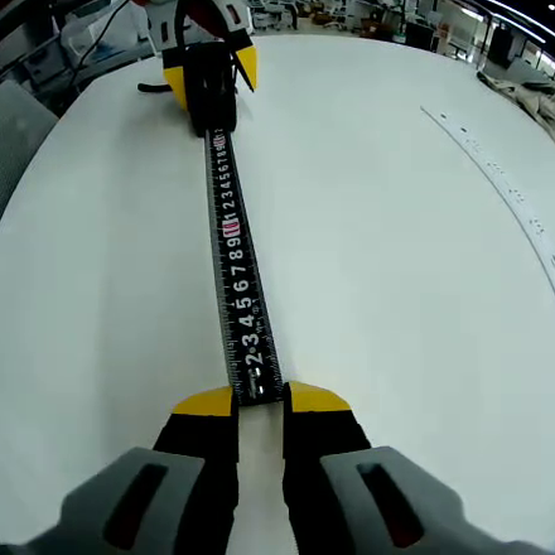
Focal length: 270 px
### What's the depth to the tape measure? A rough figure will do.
5 inches.

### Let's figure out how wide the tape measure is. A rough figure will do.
1 inch.

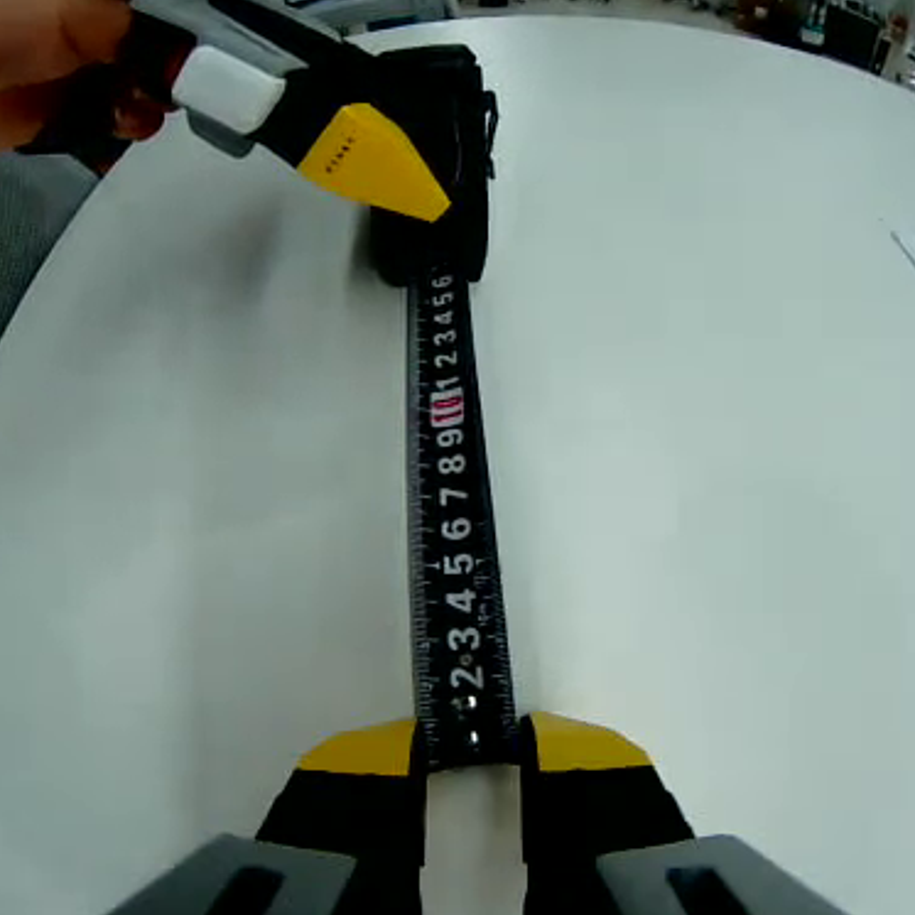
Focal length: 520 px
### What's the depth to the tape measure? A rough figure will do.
4 inches.

